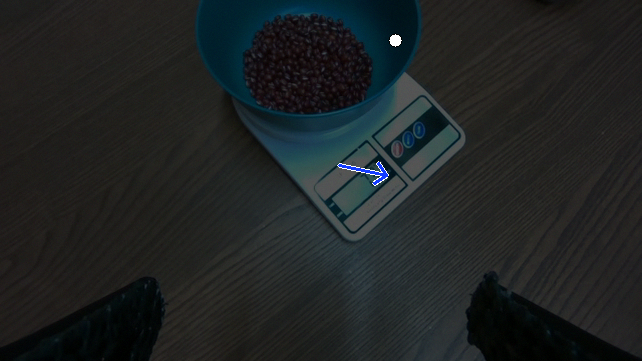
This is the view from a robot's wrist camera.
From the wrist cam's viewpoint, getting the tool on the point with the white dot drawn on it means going up.
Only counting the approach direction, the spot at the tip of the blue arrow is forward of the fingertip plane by 193 millimetres.
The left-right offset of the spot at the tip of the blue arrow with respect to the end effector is 57 millimetres right.
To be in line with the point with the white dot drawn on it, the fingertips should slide 61 millimetres right.
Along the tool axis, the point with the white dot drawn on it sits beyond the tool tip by 224 millimetres.
